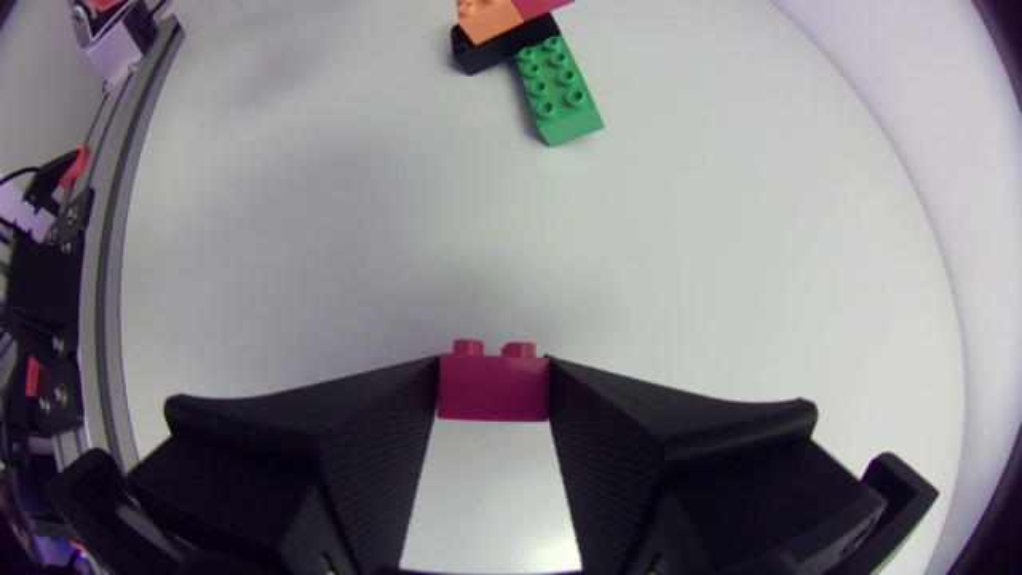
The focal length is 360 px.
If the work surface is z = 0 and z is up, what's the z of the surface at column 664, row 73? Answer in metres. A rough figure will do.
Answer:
0.00 meters
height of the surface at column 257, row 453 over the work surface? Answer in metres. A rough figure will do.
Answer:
0.11 meters
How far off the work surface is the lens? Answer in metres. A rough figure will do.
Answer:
0.15 meters
